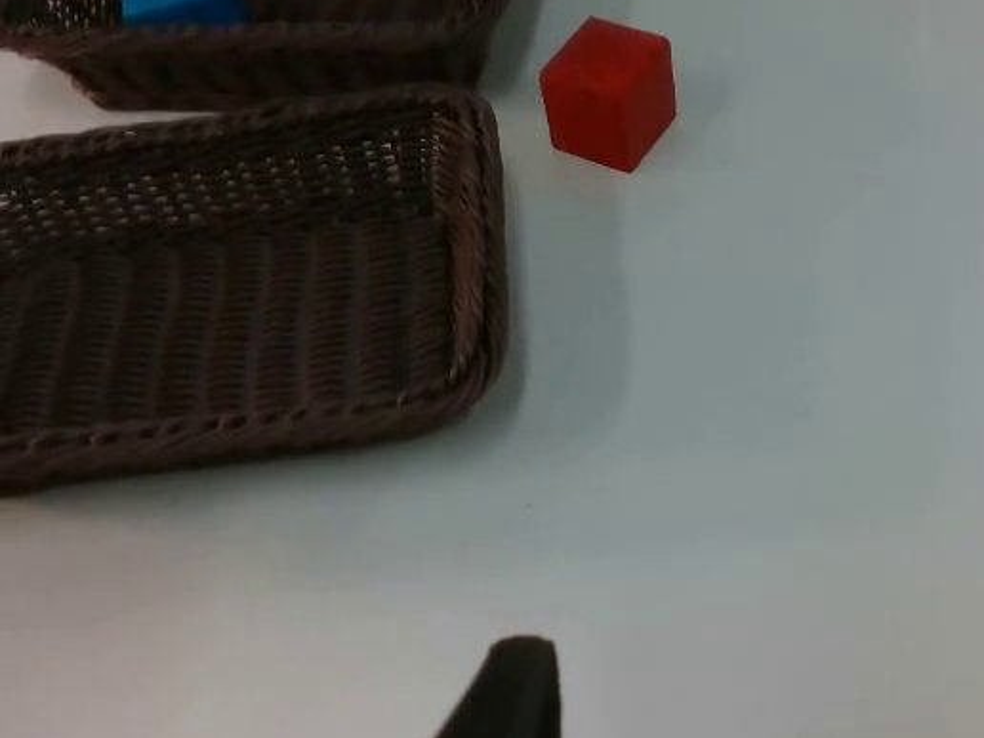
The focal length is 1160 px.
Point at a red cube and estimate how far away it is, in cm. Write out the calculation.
Position in the image: (607, 84)
Edge pixels: (587, 157), (630, 27)
Span in the image = √((630 - 587)² + (157 - 27)²) = 137 px
Actual span ≈ 6.6 cm
Depth = focal length · actual span / span in the image = 1160 · 6.6 / 137 = 55.9 cm
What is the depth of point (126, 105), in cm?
65.8
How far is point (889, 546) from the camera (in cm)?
44.2
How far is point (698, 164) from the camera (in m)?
0.59
